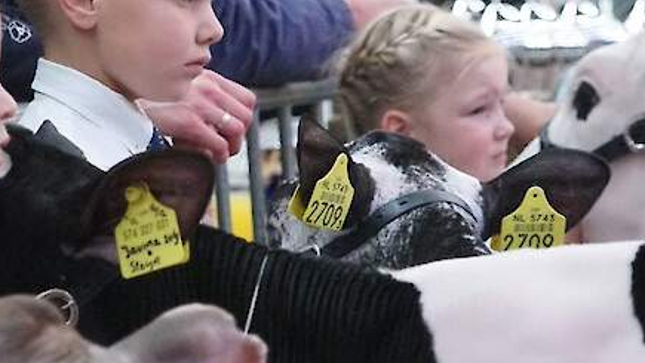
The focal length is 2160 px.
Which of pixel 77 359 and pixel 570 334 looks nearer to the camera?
pixel 77 359

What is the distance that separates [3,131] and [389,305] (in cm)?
51

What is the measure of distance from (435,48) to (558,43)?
118 cm

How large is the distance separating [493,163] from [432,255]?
59 centimetres

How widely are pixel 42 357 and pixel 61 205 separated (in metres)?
0.72

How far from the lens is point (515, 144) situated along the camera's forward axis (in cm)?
417

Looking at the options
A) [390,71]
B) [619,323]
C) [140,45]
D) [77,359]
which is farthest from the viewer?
[390,71]

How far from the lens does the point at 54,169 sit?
2744 mm

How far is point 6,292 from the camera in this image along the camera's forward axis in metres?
2.75

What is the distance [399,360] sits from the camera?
2.63m

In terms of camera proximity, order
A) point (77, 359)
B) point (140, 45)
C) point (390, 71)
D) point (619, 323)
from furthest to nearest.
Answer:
point (390, 71) > point (140, 45) > point (619, 323) > point (77, 359)

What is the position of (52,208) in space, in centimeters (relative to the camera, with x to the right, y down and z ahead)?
(-34, 3, 272)

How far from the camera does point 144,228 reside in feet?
8.64

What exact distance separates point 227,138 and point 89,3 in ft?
1.00

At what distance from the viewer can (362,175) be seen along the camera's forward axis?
3.12 metres

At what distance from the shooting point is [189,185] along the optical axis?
8.63 feet

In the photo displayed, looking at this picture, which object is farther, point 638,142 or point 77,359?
point 638,142

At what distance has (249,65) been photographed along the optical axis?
377 centimetres

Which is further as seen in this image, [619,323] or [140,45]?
[140,45]

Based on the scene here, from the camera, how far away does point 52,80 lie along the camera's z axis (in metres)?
3.05

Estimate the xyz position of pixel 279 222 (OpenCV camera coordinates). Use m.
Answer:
(-0.07, 0.06, 3.32)

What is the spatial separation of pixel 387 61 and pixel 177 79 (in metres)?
0.68

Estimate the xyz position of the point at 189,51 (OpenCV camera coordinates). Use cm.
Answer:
(-19, -18, 305)
